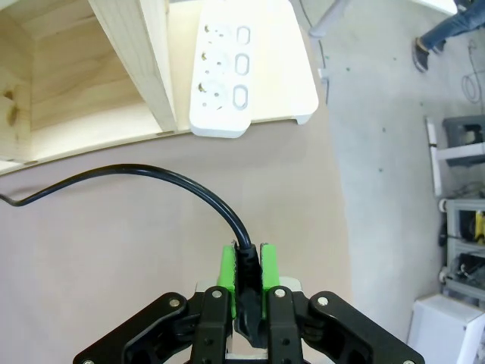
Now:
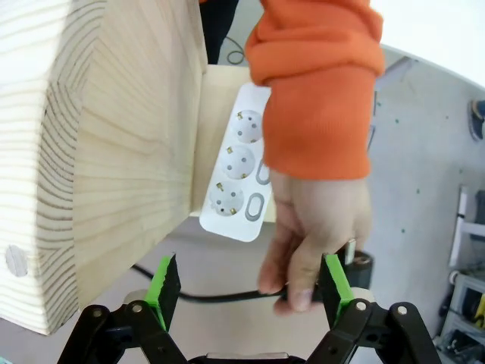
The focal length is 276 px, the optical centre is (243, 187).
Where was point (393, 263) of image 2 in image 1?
[380, 203]
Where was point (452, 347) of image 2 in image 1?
[462, 272]
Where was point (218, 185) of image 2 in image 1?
[200, 88]
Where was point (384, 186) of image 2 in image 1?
[351, 132]
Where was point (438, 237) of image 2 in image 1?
[416, 170]
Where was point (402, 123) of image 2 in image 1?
[353, 70]
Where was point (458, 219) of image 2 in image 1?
[432, 149]
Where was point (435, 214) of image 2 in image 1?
[407, 148]
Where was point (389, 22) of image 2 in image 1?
out of view
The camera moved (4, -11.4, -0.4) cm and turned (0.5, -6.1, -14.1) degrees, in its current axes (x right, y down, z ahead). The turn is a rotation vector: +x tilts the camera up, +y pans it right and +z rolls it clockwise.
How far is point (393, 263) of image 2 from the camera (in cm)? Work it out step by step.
In image 1: (380, 203)
Lens distortion: too large to triangulate
Depth ≈ 134.6 cm
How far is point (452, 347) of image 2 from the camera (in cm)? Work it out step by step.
In image 1: (462, 272)
Lens distortion: too large to triangulate
Depth ≈ 114.6 cm
